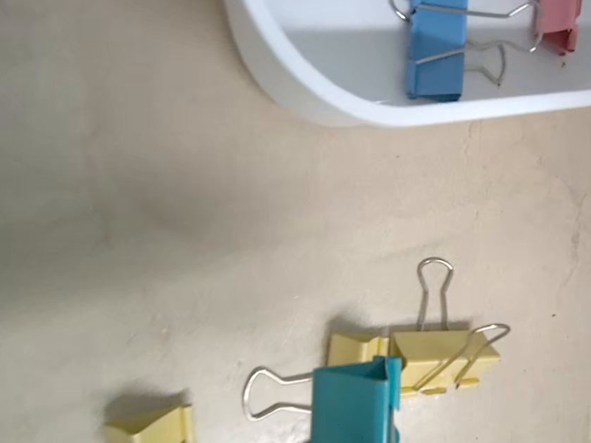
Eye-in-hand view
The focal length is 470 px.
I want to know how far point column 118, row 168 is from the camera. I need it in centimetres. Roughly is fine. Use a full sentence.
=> From where the picture was taken, point column 118, row 168 is about 18 cm away.
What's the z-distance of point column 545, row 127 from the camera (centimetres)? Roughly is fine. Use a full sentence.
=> Along the camera's viewing axis, point column 545, row 127 is 24 cm out.
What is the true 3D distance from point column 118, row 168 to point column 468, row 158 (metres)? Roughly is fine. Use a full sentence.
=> Point column 118, row 168 and point column 468, row 158 are 0.15 m apart.
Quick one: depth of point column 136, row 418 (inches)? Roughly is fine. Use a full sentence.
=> From the viewpoint of this photo, point column 136, row 418 is 7 in away.
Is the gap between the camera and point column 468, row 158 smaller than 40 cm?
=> Yes
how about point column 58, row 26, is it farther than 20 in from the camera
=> No
